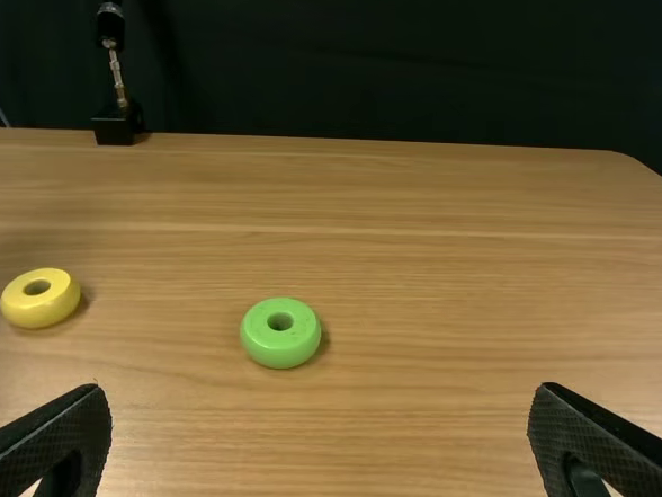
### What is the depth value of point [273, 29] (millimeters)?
596

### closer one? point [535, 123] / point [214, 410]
point [214, 410]

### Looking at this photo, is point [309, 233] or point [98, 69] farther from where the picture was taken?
point [98, 69]

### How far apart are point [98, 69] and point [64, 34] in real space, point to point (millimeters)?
57

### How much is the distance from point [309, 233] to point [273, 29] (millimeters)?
348

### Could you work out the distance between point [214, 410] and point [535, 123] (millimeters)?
623

